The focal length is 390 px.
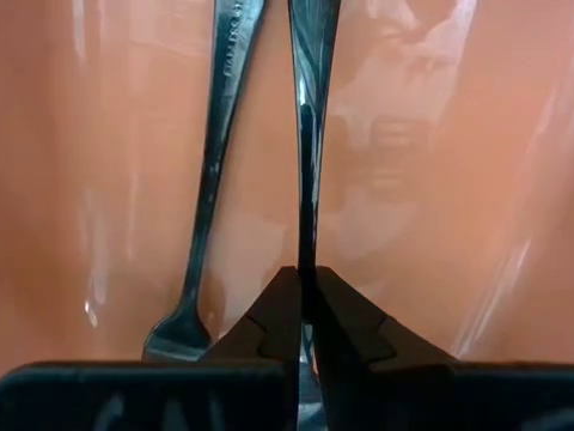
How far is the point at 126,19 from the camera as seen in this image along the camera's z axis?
10.2 cm

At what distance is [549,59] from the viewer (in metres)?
0.115

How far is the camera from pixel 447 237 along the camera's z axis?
13.5cm

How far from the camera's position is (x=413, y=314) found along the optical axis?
14.7 centimetres

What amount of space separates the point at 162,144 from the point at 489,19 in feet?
0.328

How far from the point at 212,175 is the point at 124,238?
0.038m

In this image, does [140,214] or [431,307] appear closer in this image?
[140,214]

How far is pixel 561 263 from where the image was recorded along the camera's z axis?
0.446 feet

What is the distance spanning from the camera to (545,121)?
0.121 m

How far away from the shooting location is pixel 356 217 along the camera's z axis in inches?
5.15

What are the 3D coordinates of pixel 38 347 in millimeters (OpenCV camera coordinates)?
(-77, 41, 115)

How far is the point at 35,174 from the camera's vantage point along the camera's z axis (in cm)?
10.4

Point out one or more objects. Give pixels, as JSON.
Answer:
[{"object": "black fork", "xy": [307, 131]}]

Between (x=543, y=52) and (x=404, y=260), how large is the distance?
74 millimetres

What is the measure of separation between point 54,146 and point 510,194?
143 mm

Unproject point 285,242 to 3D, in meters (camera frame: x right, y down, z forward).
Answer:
(-0.001, 0.009, 0.132)

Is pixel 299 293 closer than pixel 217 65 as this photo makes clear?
Yes
